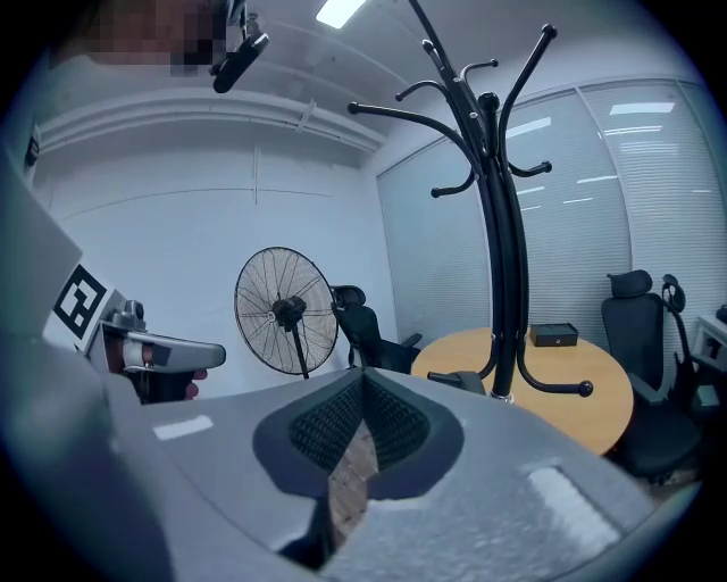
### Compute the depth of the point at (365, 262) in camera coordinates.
About 2.01 m from the camera.

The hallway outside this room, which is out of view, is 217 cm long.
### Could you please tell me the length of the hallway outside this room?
It is 217 cm long.

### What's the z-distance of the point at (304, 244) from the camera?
Roughly 1.61 m from the viewpoint.

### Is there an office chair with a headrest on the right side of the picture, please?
Yes, there is.

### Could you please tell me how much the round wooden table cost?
I'm sorry, but the photo can't show what the table cost.

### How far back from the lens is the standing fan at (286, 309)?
I'd estimate 0.95 m.

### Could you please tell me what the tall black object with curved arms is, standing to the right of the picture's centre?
It is a black coat rack with curved hooks.

